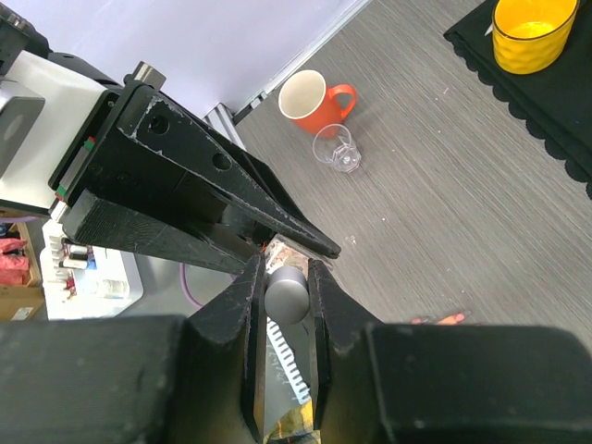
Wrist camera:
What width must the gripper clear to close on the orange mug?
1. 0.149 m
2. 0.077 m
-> 2
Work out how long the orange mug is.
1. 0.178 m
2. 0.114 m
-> 2
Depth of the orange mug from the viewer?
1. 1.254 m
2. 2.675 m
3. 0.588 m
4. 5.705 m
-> 3
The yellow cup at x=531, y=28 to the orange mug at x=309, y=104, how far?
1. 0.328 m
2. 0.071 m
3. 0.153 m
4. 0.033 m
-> 1
